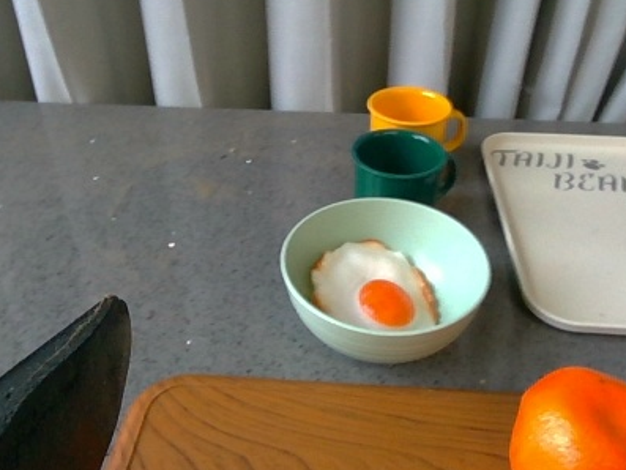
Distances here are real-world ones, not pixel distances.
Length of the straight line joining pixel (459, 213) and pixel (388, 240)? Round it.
approx. 11 cm
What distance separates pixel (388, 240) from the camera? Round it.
approx. 46 cm
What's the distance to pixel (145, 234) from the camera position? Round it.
approx. 51 cm
